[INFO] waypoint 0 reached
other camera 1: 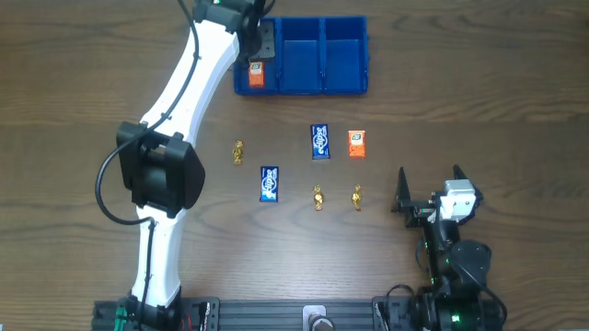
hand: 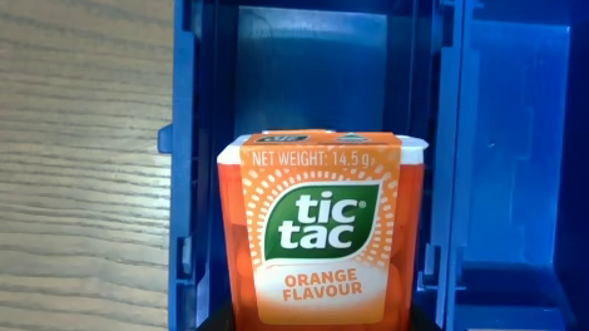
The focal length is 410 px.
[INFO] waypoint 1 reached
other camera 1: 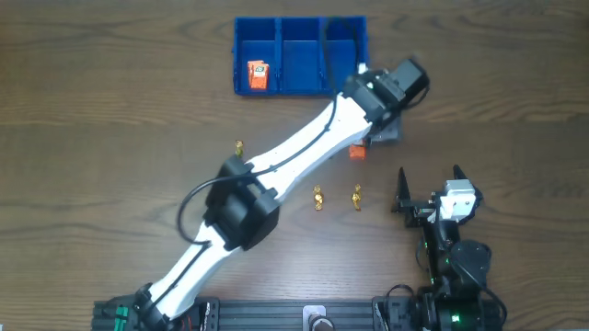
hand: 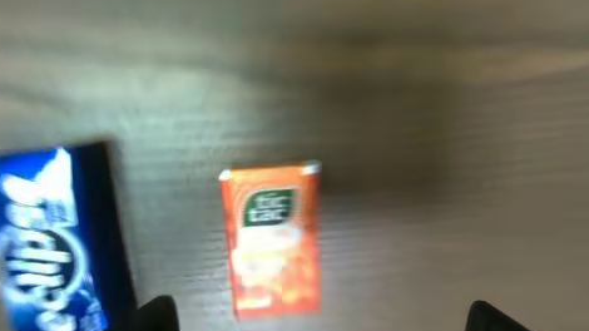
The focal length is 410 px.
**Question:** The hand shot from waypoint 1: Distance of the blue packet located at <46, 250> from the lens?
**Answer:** approx. 0.150 m

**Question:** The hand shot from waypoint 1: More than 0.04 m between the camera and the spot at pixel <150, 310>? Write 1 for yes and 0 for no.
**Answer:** 1

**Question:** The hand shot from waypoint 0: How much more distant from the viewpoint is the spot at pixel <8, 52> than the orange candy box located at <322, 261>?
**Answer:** approx. 0.154 m

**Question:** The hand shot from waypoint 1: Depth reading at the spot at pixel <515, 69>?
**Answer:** approx. 0.174 m

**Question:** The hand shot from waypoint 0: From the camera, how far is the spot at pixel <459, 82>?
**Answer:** approx. 0.139 m

